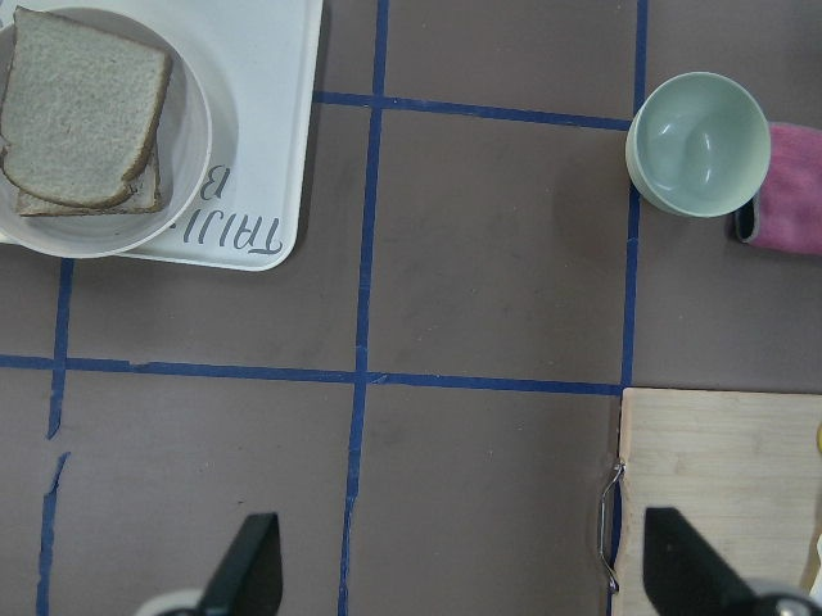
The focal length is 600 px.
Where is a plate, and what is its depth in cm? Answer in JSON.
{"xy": [184, 131], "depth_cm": 49.6}
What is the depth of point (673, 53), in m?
0.541
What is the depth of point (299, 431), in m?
0.505
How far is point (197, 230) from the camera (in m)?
0.497
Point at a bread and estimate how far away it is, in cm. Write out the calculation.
Pixel: (84, 99)
Opposite edges: (52, 202), (96, 29)
Span in the image = sqrt((96 - 52)^2 + (202 - 29)^2) = 179 px
Actual span: about 13.3 cm
Depth = focal length * actual span / span in the image = 600 * 13.3 / 179 = 44.6 cm
